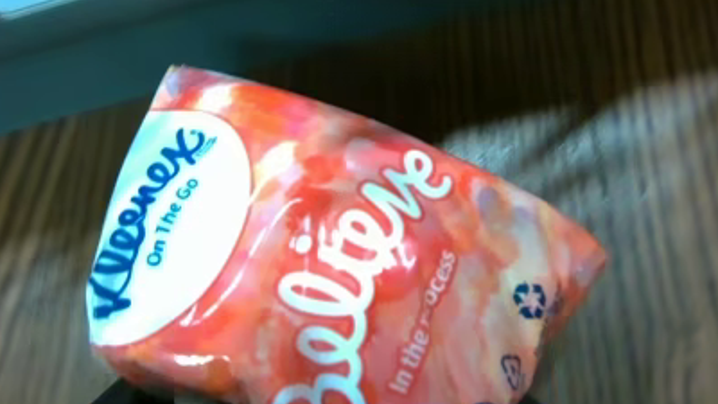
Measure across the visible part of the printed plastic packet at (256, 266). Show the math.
Actual span ~ 5.8 cm
Endpoints: (109, 203), (528, 384)
Span in the image = sqrt((528 - 109)**2 + (384 - 203)**2) = 456 px
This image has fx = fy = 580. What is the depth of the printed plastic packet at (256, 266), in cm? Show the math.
Distance from the camera = focal length * actual span / span in the image = 580 * 5.8 / 456 = 7.4 cm
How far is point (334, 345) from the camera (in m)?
0.07
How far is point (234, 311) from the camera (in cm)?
6.8
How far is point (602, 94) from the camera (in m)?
0.12
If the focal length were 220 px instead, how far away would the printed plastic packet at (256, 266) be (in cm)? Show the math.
Distance from the camera = focal length * actual span / span in the image = 220 * 5.8 / 456 = 2.8 cm
